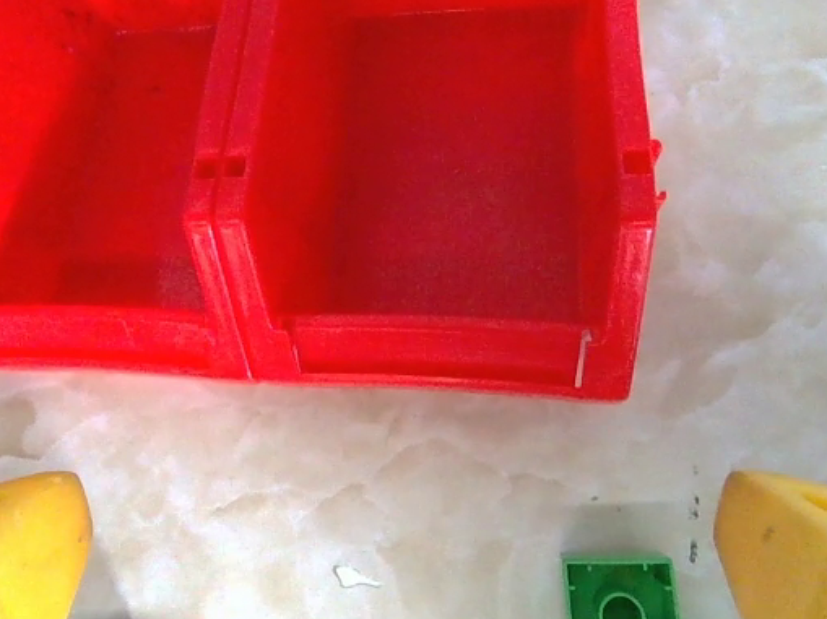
To slide the small green brick near (621, 598) away from the centre of the photo, which side of it should I push, right or left? left
To grab the small green brick near (621, 598), should the gripper move toward the left or right side of the image? right
